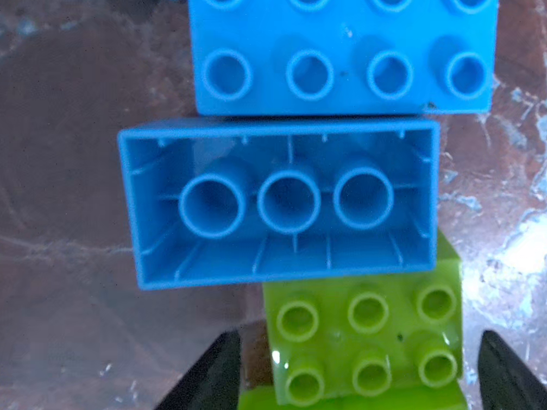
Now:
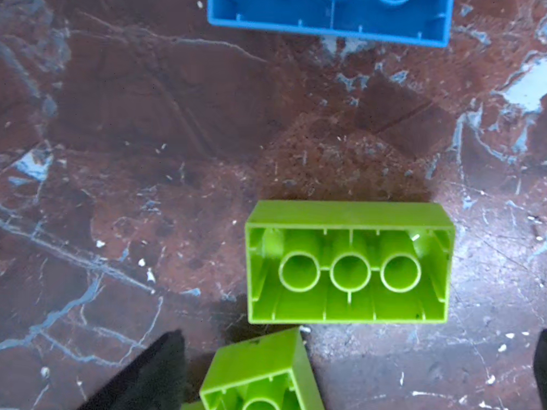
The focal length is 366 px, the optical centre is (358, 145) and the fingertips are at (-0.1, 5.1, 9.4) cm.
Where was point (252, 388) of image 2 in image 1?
out of view
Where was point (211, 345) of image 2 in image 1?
out of view
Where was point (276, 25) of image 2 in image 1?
[225, 278]
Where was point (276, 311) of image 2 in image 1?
out of view
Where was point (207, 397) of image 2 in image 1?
out of view
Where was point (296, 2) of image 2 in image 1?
[248, 236]
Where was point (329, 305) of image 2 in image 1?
out of view
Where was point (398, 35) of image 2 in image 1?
[376, 264]
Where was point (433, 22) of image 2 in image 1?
[417, 242]
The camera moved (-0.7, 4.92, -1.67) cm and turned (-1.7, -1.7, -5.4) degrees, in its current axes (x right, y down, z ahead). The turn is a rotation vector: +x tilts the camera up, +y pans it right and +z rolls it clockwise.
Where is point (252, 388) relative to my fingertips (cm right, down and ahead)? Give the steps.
In image 1: out of view, so can't triangulate
Depth ≈ 12.7 cm
Right of the camera ≈ -3.7 cm
Down from the camera ≈ 7.9 cm
Offset = (right, down, depth) − fingertips = (-3.7, 7.9, 12.7) − (-0.1, 5.1, 9.4) = (-3.6, 2.8, 3.3) cm
Between the fingers? no
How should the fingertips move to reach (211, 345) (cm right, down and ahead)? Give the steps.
In image 1: out of view, so can't triangulate
Depth ≈ 14.4 cm
Right of the camera ≈ -5.8 cm
Down from the camera ≈ 7.3 cm
Offset = (right, down, depth) − fingertips = (-5.8, 7.3, 14.4) − (-0.1, 5.1, 9.4) = (-5.7, 2.2, 5.0) cm
Between the fingers? no
